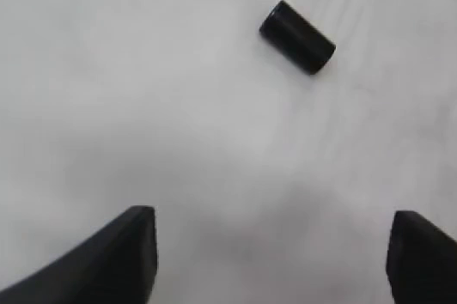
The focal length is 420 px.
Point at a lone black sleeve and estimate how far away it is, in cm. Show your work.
Location: (296, 38)
Edge pixels: (268, 14), (325, 64)
Size in the image = √((325 - 268)² + (64 - 14)²) = 76 px
True size ≈ 3.5 cm
Depth = focal length · true size / size in the image = 420 · 3.5 / 76 = 19.3 cm
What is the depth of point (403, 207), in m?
0.22
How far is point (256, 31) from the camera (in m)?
0.20
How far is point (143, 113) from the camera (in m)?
0.18
